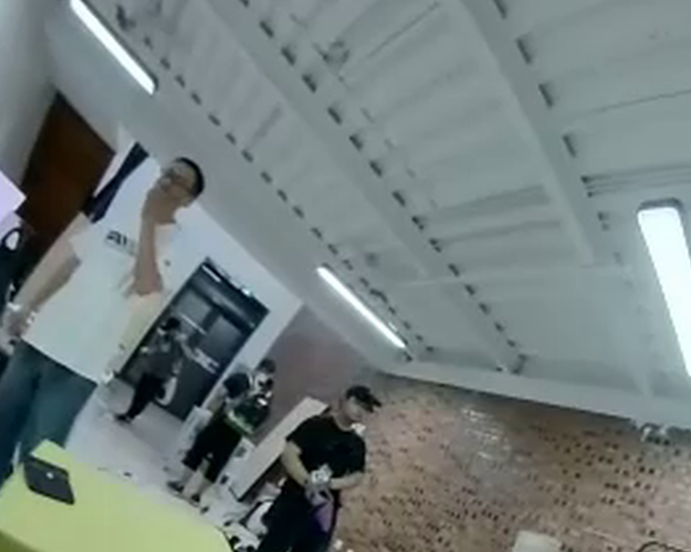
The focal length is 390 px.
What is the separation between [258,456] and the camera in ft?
18.83

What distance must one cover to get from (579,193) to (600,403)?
181.4 cm

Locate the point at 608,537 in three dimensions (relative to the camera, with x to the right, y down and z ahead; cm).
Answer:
(157.4, 168.0, 178.4)

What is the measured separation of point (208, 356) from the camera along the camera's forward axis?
9.29 m

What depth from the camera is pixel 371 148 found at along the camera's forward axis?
3.02 meters

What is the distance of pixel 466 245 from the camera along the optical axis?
3.08 m

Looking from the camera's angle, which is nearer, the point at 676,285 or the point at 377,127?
the point at 676,285

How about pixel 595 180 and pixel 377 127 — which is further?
pixel 377 127

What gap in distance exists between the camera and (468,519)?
109.75 inches

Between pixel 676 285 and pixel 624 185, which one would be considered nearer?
pixel 676 285

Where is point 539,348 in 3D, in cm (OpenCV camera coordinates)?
(176.8, 62.5, 340.1)

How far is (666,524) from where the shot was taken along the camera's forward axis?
1536mm

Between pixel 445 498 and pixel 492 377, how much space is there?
1372 millimetres

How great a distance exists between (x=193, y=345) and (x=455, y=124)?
819.2cm

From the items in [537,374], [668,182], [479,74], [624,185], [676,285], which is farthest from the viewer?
[537,374]

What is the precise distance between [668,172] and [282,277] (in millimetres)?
4237

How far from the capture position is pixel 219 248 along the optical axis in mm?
9406

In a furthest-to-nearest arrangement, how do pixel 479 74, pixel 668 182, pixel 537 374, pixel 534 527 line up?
pixel 537 374 → pixel 534 527 → pixel 479 74 → pixel 668 182

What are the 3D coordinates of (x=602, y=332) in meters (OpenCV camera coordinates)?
(1.921, 0.352, 2.606)

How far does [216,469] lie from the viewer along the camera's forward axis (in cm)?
405.9

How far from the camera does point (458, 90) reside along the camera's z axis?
7.109 ft

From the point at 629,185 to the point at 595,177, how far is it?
192mm

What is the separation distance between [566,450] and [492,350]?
4.236 feet
